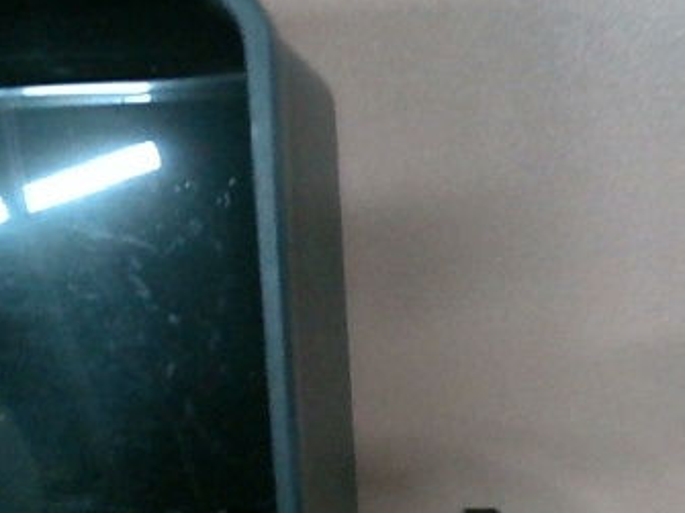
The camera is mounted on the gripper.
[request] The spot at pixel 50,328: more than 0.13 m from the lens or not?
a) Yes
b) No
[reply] a
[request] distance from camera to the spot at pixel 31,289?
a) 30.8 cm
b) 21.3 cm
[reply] b
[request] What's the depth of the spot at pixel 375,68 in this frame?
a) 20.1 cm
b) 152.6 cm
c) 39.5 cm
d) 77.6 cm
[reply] a
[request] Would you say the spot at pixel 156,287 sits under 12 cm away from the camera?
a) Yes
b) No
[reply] b
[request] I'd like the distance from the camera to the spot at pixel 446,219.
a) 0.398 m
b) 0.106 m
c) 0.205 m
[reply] c
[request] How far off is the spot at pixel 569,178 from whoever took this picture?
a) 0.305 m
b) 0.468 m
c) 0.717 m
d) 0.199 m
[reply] d
